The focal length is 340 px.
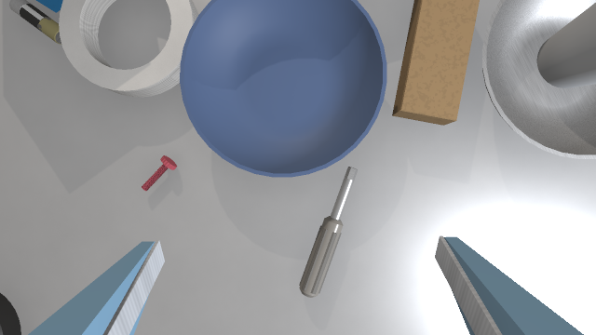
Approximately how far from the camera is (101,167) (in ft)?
0.978

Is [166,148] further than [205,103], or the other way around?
[166,148]

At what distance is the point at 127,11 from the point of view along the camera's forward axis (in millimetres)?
299

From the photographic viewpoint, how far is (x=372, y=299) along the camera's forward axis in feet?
0.948

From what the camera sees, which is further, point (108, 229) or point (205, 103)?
point (108, 229)

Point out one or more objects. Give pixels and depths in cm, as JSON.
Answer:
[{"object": "bolt", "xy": [160, 171], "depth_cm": 28.7}, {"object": "bowl", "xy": [283, 82], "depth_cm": 28.9}, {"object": "box", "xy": [435, 60], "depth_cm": 26.2}, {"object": "battery", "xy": [36, 19], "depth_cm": 28.7}, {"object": "screwdriver", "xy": [326, 241], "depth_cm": 27.4}]

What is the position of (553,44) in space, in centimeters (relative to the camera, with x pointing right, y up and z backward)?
(19.6, 9.5, -25.9)

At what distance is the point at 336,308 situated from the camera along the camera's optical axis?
0.951 ft

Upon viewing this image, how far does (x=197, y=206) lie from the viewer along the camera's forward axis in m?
0.295

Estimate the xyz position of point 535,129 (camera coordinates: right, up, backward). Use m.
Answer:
(0.192, 0.030, -0.272)

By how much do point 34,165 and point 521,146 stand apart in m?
0.423

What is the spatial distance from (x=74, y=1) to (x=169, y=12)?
0.236ft

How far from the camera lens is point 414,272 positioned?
288mm

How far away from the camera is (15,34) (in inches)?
11.89

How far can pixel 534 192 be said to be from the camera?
0.285 metres

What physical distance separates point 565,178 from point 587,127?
0.145 feet

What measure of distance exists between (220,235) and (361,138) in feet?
0.482
